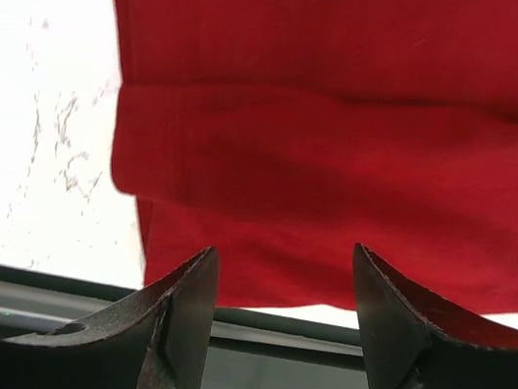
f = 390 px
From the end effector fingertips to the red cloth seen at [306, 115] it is 62 mm.
